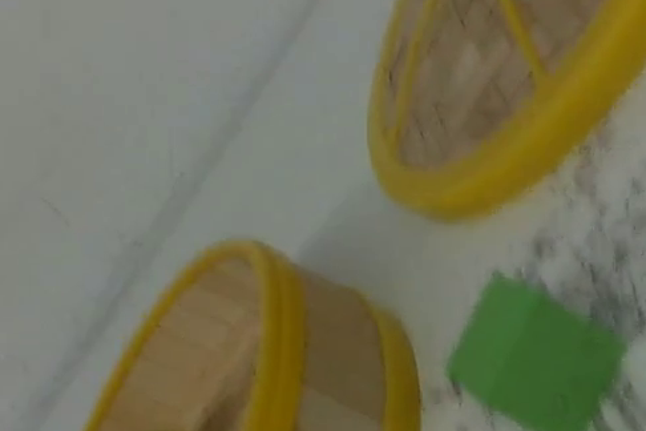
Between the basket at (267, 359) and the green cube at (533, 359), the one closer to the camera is the green cube.
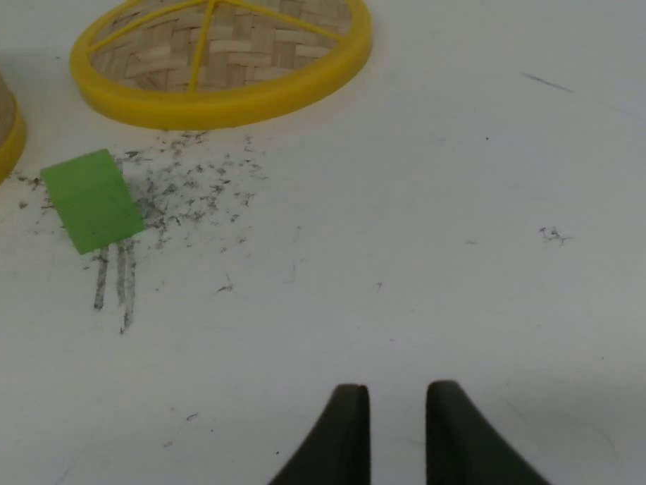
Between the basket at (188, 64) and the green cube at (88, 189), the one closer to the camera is the green cube.
